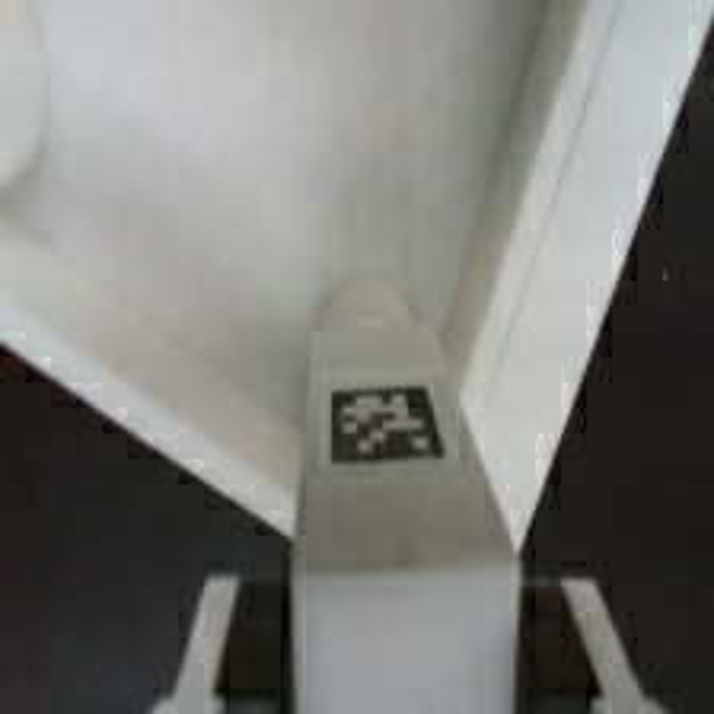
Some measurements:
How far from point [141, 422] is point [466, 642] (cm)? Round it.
9cm
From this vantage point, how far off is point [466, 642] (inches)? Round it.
3in
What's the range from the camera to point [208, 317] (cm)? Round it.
15cm
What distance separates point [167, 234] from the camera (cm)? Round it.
15cm
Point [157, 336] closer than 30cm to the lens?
Yes
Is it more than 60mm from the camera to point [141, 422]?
Yes
